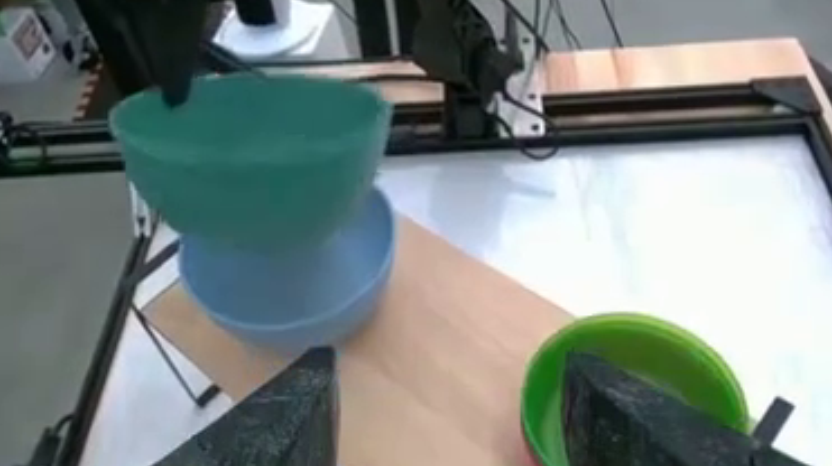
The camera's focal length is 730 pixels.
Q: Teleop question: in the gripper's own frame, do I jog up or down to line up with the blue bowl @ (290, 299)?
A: down
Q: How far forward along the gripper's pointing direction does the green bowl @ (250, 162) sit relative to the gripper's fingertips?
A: 231mm
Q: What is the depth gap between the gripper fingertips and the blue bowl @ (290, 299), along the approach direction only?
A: 337mm
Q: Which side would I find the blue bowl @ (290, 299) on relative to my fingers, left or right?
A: left
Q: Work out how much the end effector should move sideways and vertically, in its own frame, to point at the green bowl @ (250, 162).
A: 74mm to the left and 20mm down
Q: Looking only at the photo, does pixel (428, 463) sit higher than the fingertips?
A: no
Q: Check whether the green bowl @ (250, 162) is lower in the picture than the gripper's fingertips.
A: no
